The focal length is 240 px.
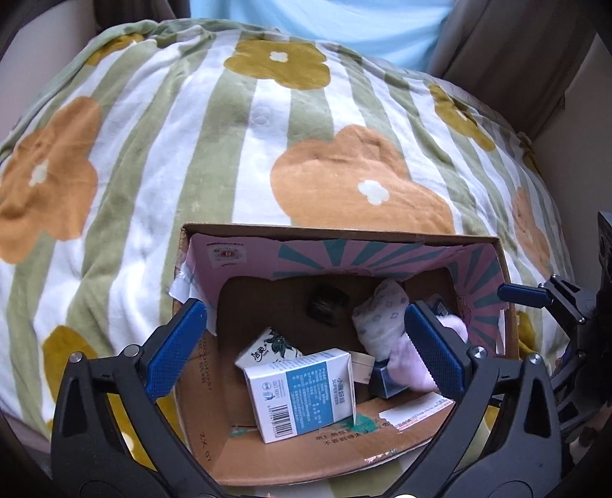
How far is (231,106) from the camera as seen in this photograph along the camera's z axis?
31.8cm

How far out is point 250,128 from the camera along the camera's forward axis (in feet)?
1.064

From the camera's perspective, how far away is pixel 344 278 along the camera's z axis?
0.803ft

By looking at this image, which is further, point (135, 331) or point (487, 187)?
point (487, 187)

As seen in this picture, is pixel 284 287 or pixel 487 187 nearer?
pixel 284 287

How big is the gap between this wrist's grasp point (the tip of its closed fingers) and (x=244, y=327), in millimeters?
108

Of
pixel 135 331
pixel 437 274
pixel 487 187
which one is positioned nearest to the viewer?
pixel 135 331

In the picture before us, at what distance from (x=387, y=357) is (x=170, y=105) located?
0.479 metres

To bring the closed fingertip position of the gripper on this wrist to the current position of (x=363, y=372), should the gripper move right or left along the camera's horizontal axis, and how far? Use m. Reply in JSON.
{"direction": "right", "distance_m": 0.059}

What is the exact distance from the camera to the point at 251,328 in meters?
0.214

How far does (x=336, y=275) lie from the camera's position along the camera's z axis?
24.1cm

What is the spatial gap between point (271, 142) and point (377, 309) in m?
0.269

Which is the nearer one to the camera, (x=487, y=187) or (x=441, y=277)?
(x=441, y=277)

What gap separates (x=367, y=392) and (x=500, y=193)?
53.6cm

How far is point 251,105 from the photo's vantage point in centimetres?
33.1

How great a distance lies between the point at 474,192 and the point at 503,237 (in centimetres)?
11.2

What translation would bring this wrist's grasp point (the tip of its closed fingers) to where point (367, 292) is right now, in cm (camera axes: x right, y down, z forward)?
(7.0, 1.2, 11.4)

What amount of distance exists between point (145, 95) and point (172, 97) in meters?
0.059

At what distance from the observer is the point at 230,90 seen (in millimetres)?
327

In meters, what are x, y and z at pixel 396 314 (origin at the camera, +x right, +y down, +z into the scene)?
(0.094, 0.065, 0.216)

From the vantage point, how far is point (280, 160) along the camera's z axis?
31.1cm

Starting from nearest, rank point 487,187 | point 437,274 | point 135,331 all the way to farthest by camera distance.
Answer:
point 135,331 → point 437,274 → point 487,187

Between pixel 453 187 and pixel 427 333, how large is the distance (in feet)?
1.288

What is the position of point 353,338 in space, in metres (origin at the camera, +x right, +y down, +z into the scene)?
(0.052, 0.091, 0.227)

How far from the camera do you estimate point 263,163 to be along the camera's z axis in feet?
0.999

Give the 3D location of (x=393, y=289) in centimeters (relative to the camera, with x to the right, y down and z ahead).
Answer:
(9.3, 4.2, 22.9)

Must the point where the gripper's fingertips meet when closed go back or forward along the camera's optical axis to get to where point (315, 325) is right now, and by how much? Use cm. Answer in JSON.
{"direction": "forward", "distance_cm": 9.4}
